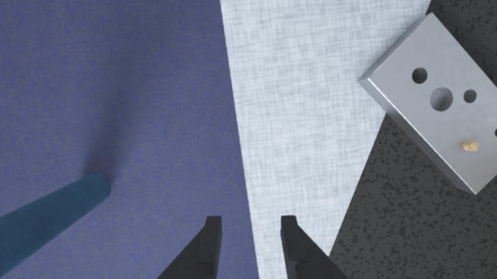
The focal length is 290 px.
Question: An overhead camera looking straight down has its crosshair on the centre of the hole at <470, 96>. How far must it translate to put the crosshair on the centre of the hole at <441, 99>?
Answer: ~2.3 cm

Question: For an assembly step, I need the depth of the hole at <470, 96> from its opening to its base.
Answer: ~0.8 cm

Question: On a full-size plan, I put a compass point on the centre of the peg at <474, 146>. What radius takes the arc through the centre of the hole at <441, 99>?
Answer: ~4.3 cm

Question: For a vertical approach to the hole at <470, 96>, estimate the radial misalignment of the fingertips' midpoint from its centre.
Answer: ~18.3 cm

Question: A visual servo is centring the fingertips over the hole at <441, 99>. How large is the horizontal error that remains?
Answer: ~16.1 cm

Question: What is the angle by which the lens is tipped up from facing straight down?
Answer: ~7°

